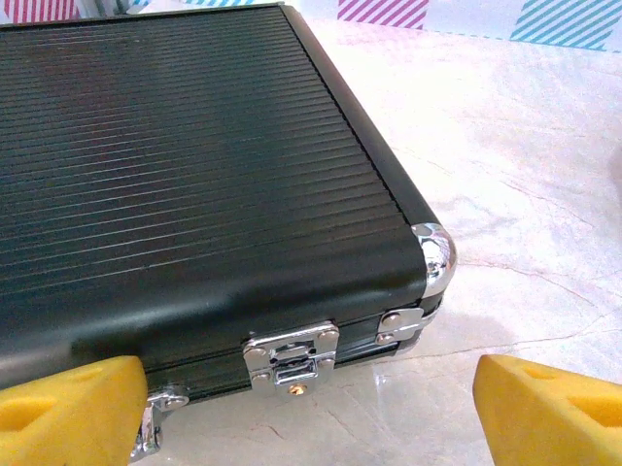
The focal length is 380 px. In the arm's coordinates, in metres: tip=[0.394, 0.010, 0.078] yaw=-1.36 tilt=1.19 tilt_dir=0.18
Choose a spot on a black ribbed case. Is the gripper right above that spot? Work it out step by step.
Black ribbed case: at (194, 155)
Where the gripper would land: (298, 443)
Offset right in the picture ≈ -0.039 m
Offset up in the picture ≈ 0.071 m
Picture right, in the arm's axes = (cos(yaw), sin(yaw)) = (cos(-1.36), sin(-1.36)) = (0.209, -0.978)
Picture up, in the arm's axes = (-sin(yaw), cos(yaw)) = (0.978, 0.209)
Move = offset right × picture right + offset up × picture up = -0.039 × (0.209, -0.978) + 0.071 × (0.978, 0.209) = (0.061, 0.053) m
Goal = tip + move = (0.394, 0.010) + (0.061, 0.053) = (0.455, 0.063) m
Distance to move = √(0.061² + 0.053²) = 0.081 m
Lined up (within 0.02 m)? 0.081 ≥ 0.02, so no
